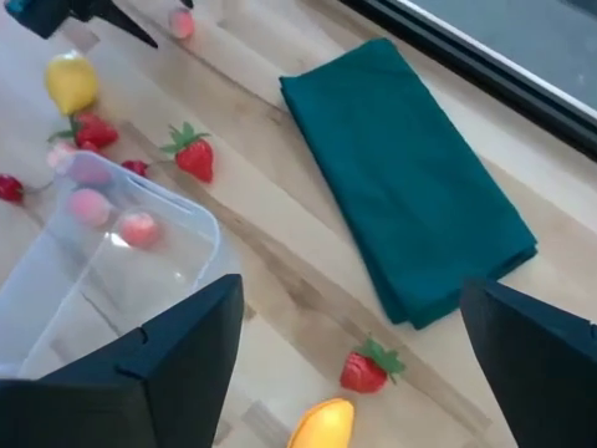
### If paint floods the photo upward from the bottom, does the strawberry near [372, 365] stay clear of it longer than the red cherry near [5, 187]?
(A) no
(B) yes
A

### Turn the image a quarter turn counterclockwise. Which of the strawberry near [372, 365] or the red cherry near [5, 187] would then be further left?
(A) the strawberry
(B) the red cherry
B

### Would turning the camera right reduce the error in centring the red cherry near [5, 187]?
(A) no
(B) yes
A

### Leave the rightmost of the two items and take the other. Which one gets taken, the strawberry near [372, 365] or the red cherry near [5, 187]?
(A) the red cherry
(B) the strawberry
A

